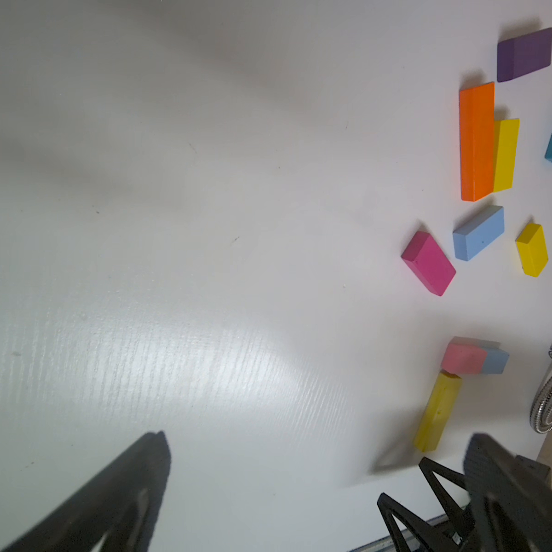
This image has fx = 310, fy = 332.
<question>which is deeper the orange block at (476, 98) or the long yellow block at (448, 382)</question>
<answer>The long yellow block</answer>
<question>Tell me if the pink block at (424, 255) would slide into a 10 mm opening without touching the sides. (Y/N)</question>
<answer>N</answer>
<question>Need depth of the pink block at (424, 255) from the camera. A rough figure will do.</question>
<answer>271 mm</answer>
